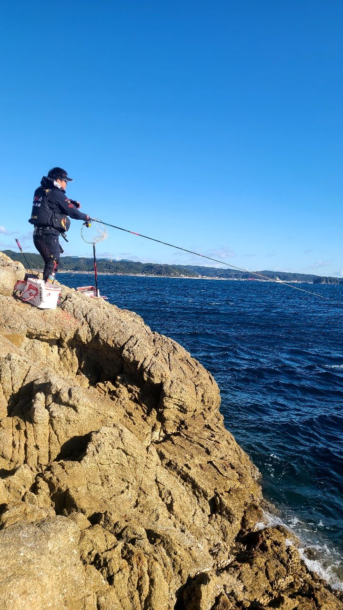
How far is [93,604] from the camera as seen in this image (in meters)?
4.00

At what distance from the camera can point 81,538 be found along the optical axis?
4516mm

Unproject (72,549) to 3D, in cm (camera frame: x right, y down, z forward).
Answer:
(-121, 298, 427)

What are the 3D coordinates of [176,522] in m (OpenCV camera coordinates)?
(0.08, 3.77, 6.11)

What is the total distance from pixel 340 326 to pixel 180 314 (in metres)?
16.3

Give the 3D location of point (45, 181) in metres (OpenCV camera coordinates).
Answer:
(-2.87, -2.81, 8.02)

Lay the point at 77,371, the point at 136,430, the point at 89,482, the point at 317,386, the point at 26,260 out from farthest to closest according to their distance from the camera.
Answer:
the point at 317,386 → the point at 26,260 → the point at 77,371 → the point at 136,430 → the point at 89,482

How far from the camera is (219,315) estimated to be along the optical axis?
38.1 meters

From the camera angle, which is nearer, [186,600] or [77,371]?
[186,600]

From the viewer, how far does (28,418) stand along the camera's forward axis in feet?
20.7

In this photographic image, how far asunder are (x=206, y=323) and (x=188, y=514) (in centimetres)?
2531

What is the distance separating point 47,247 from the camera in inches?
339

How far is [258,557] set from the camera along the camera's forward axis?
19.9 ft

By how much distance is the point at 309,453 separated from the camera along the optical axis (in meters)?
11.0

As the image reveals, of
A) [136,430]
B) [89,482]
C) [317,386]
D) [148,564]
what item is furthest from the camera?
[317,386]

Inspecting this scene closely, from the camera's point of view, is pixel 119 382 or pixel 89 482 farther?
pixel 119 382

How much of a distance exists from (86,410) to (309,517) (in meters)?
5.86

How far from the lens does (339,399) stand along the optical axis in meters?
15.5

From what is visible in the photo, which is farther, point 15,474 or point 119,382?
point 119,382

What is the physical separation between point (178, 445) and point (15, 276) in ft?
20.3

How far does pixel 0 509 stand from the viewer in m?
4.77

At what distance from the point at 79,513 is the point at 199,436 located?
3.84 metres

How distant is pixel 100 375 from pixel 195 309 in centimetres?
3275
